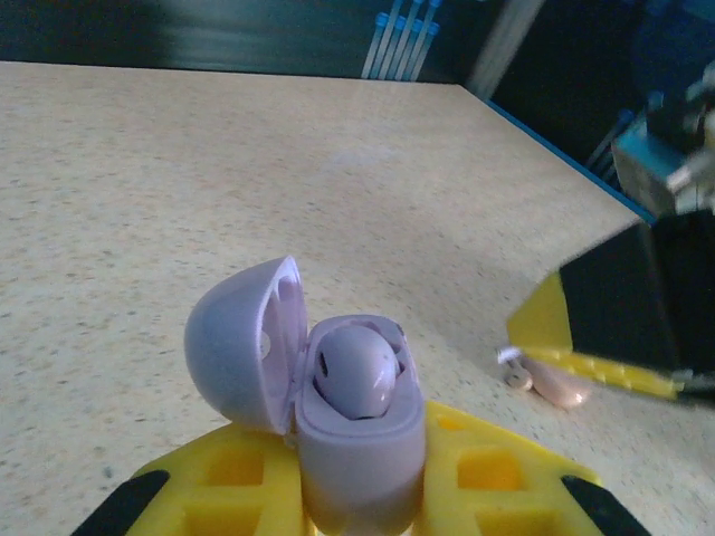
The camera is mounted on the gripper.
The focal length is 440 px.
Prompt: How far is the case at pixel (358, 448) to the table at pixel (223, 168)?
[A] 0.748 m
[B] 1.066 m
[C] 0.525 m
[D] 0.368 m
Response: [D]

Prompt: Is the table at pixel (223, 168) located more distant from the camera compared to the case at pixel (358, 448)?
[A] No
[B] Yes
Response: [B]

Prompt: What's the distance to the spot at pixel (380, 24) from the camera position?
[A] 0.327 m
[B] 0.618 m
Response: [B]

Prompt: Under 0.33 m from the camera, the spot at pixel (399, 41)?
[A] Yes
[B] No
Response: [B]

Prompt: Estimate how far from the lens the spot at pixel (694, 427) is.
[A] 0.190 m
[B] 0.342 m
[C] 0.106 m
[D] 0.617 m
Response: [B]

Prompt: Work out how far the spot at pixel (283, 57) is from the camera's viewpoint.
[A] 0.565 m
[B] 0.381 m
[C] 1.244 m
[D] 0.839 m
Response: [A]

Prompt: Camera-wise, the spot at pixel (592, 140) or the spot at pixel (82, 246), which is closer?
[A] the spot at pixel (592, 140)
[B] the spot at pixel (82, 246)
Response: [B]

